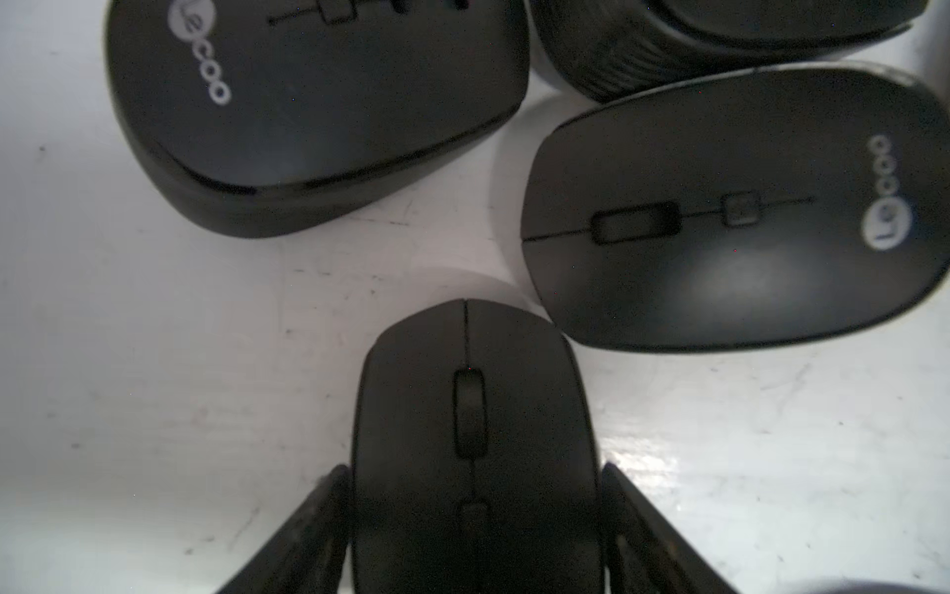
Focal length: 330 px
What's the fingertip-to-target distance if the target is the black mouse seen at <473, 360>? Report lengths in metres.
roughly 0.039 m
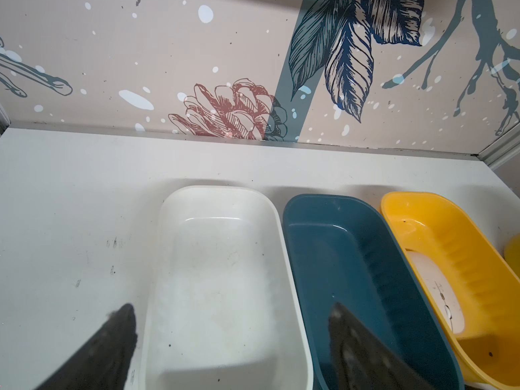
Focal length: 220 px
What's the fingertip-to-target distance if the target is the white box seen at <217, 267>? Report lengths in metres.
roughly 0.236 m
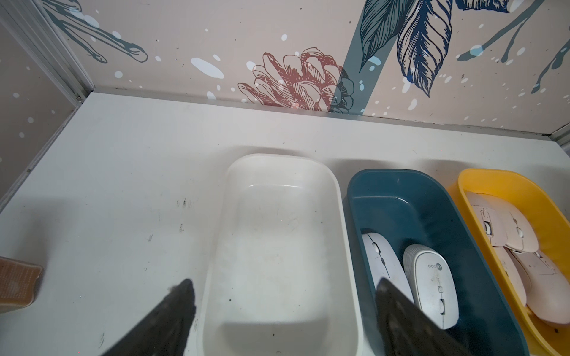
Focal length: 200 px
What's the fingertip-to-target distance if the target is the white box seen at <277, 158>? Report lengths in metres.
roughly 0.221 m
